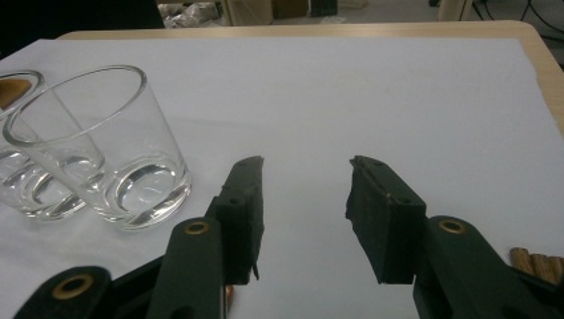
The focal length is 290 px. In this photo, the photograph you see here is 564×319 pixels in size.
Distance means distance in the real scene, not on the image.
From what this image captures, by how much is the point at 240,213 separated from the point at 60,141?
0.357 ft

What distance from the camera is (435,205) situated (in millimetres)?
176

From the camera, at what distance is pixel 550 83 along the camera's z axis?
26.7 cm

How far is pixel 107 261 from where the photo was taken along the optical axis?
0.180 meters

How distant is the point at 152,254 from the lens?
17.9 cm

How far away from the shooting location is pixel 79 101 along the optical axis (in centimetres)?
18.4

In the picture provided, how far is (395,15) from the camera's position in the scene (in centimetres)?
199.0

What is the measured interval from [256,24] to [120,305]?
211.5cm

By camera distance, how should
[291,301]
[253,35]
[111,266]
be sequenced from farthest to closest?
[253,35] > [111,266] > [291,301]

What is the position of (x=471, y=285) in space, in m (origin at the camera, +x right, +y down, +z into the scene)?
(0.034, 0.022, 0.051)

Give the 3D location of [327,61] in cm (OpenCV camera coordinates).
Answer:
(4.9, -10.6, 31.1)

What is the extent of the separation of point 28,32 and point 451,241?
1433 mm

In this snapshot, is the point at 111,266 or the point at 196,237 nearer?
the point at 196,237

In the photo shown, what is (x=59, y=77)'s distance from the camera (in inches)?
15.28

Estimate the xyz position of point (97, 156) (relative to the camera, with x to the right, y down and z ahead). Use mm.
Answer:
(-92, -2, 144)

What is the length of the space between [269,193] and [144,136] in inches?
3.42

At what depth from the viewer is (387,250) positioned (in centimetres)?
7.5

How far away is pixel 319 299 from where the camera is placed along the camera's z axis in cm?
14.8

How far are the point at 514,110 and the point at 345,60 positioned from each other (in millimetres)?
156

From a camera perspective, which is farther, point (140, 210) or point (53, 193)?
point (53, 193)

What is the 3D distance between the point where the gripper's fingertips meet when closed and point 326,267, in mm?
72

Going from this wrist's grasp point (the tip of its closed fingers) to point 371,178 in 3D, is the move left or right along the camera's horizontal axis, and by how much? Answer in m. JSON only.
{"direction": "right", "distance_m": 0.018}

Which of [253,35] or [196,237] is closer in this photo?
[196,237]

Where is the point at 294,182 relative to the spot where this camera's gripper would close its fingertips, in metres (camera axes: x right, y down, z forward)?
(0.000, 0.009, 0.091)

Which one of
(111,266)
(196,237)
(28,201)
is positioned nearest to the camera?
(196,237)

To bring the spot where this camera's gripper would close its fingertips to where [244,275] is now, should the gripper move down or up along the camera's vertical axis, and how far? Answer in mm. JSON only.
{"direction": "down", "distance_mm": 25}

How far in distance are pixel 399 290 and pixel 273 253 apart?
0.070 meters
